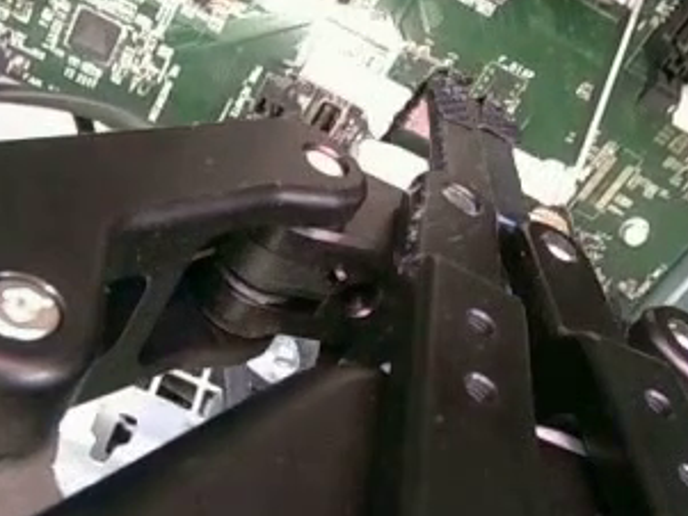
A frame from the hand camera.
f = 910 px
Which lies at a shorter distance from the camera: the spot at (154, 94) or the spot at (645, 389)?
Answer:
The spot at (645, 389).
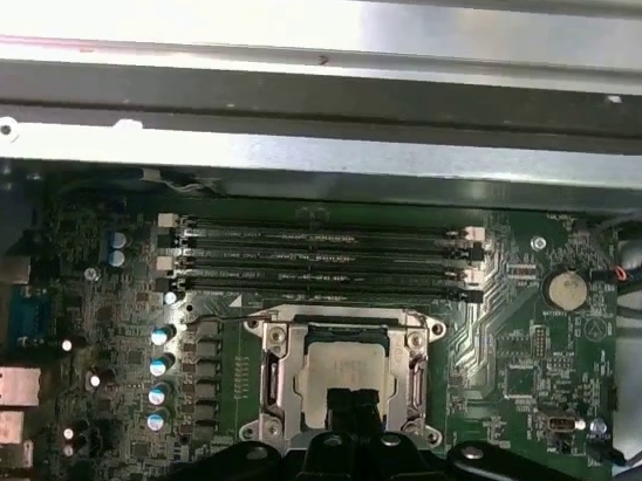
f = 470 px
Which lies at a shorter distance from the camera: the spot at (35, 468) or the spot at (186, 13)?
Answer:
The spot at (35, 468).
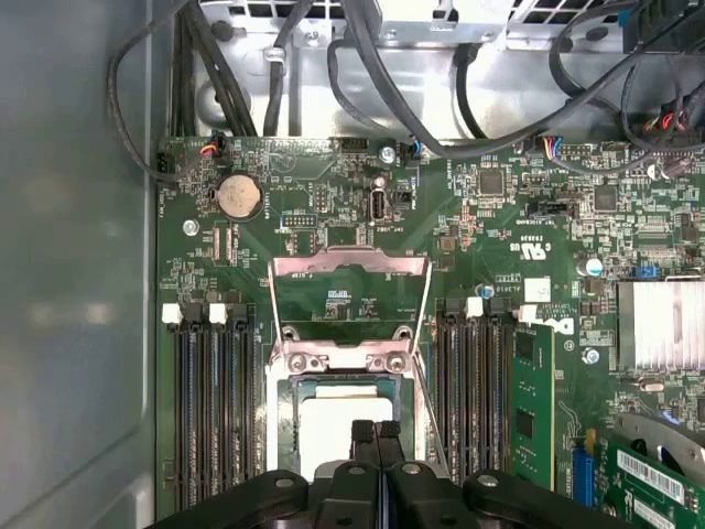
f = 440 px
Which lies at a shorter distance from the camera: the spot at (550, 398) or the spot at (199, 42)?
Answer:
The spot at (550, 398).
